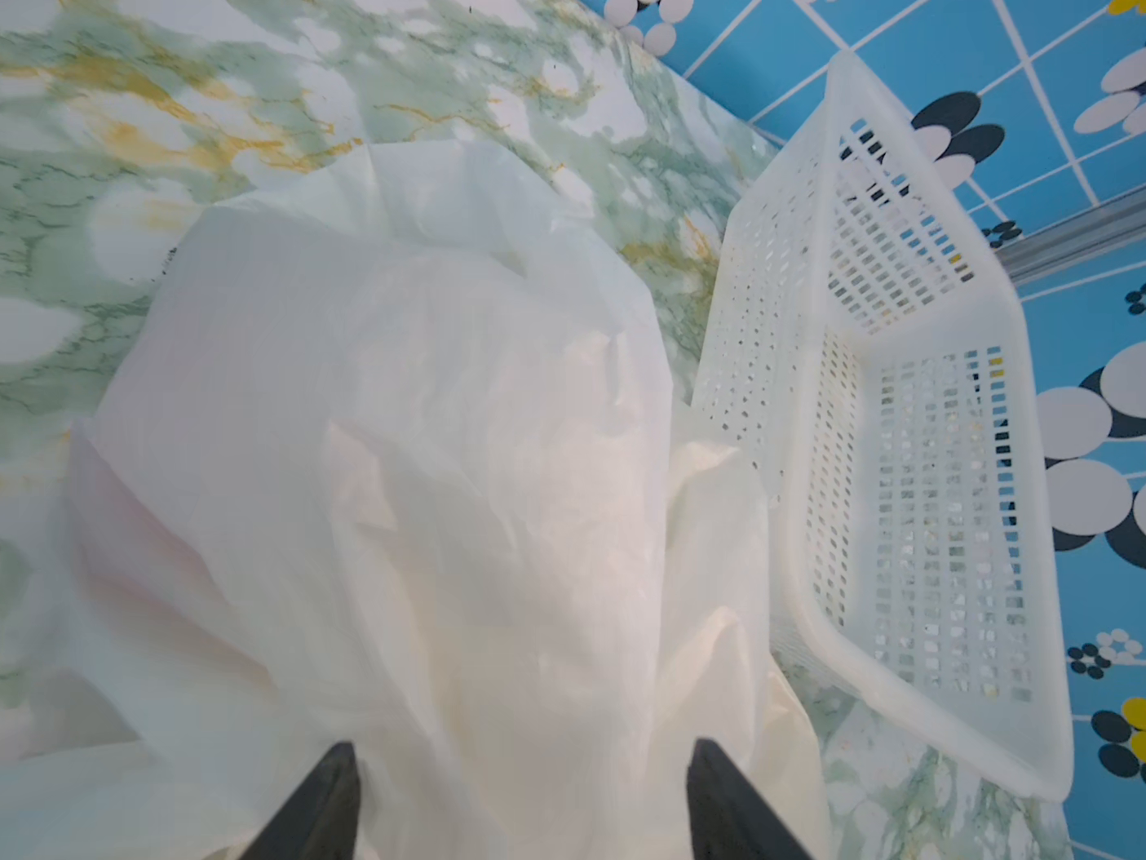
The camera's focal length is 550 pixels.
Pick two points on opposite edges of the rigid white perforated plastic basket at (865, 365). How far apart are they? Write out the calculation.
True span ≈ 30.7 cm
Edge pixels: (827, 85), (903, 726)
Span in pixels = √((903 − 827)² + (726 − 85)²) = 645 px
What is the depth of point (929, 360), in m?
0.446
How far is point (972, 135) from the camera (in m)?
0.511
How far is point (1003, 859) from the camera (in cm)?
44.0
